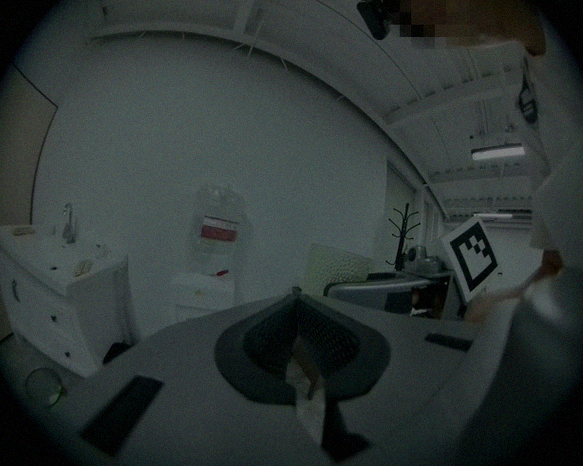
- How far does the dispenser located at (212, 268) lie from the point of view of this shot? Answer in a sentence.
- Looking through the camera, the dispenser located at (212, 268) is about 635 mm away.
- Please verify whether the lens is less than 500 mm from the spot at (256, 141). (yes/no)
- no
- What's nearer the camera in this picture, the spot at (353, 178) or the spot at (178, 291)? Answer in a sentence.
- Of the spot at (353, 178) and the spot at (178, 291), the one in front from the camera's view is the spot at (178, 291).
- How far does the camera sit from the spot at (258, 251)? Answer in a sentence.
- Along the camera's viewing axis, the spot at (258, 251) is 962 mm out.
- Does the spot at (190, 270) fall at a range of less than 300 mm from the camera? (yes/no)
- no
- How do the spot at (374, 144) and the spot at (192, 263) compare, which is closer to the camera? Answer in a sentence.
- The spot at (374, 144) and the spot at (192, 263) differ in depth, and the closer of them is the spot at (192, 263).
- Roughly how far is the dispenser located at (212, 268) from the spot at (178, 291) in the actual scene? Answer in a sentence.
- From the dispenser located at (212, 268) to the spot at (178, 291) it is 190 mm.
